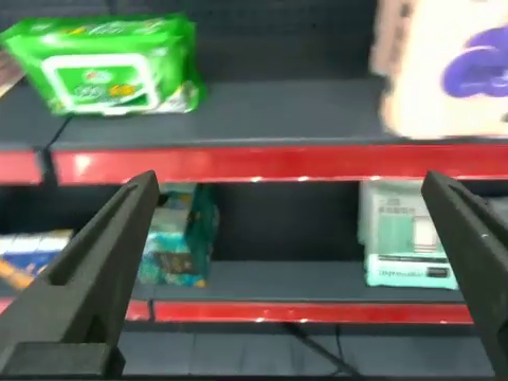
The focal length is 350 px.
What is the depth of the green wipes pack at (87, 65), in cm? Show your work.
Real size ≈ 18.6 cm
Opposite edges: (23, 67), (193, 64)
Apparent size = √((193 - 23)² + (67 - 64)²) = 170 px
Distance from the camera = focal length × real size / apparent size = 350 × 18.6 / 170 = 38.3 cm
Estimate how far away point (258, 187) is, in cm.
82.2
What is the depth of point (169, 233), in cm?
56.6
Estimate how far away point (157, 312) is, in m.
0.686
